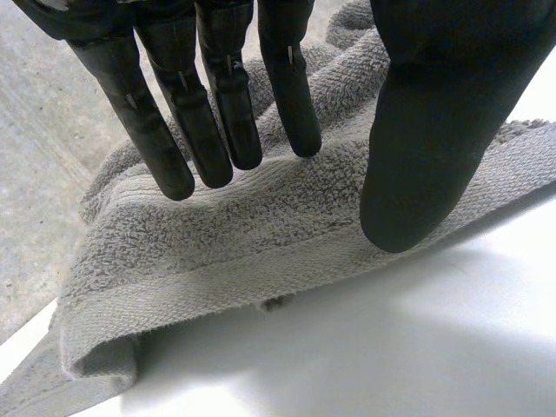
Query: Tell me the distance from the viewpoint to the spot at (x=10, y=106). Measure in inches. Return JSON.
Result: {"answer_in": 17.1}
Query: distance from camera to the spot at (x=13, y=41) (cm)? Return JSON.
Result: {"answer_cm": 43.9}
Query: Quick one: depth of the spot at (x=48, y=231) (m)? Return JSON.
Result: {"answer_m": 0.454}
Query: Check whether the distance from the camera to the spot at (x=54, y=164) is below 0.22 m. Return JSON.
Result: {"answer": false}
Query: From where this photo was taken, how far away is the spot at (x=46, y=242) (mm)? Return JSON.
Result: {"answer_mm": 452}
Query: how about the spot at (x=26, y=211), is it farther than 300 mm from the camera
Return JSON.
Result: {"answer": true}
